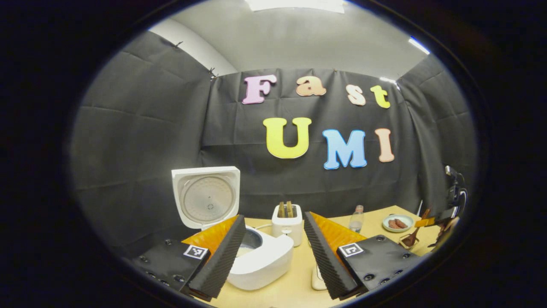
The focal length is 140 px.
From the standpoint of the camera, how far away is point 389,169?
79.5cm

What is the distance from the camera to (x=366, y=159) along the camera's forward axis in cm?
84.9

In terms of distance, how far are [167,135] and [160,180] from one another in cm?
33.8

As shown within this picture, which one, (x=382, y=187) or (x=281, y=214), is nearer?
(x=281, y=214)

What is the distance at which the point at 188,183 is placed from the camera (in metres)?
0.361

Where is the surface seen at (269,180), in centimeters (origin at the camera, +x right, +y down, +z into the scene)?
(-3.5, 19.1, 94.5)

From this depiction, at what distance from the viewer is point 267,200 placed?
928mm

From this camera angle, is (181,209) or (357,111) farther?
(357,111)

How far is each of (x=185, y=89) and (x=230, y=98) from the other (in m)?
0.425

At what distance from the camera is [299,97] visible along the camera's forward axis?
3.264 feet

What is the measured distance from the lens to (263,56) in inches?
87.93

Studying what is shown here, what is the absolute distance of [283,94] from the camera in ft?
3.337

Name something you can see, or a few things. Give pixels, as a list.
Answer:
- white rice cooker (261, 262)
- wire chopstick holder (405, 242)

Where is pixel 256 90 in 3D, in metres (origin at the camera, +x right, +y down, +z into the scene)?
(-0.159, -0.663, 1.057)

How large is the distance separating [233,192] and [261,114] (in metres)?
0.747

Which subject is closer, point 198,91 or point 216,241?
point 216,241

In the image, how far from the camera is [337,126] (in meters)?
0.922

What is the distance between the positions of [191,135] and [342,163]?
1.165 m
